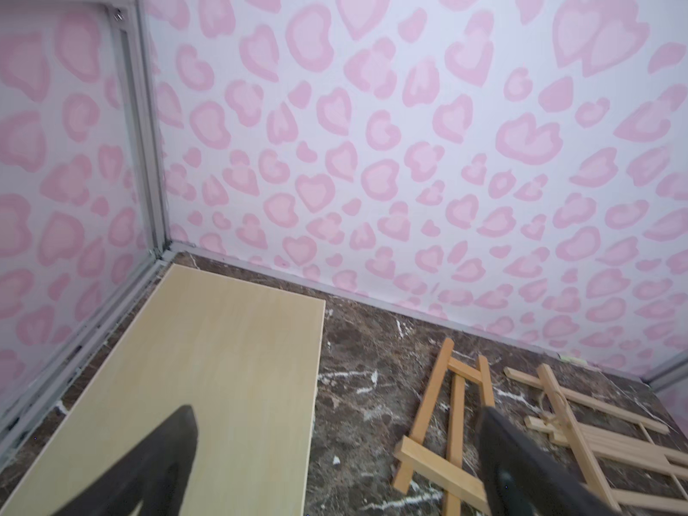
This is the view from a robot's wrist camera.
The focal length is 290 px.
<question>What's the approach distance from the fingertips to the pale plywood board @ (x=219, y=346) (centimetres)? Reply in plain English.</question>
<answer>The along-axis distance from the fingertips to the pale plywood board @ (x=219, y=346) works out to 28.9 centimetres.</answer>
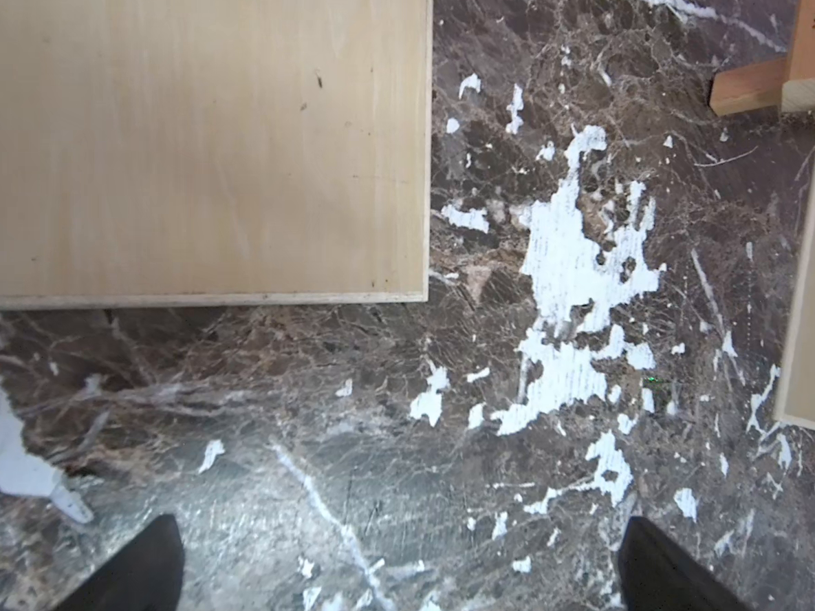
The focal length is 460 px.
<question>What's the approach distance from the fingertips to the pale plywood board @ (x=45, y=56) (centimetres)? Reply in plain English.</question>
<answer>The along-axis distance from the fingertips to the pale plywood board @ (x=45, y=56) works out to 6.8 centimetres.</answer>
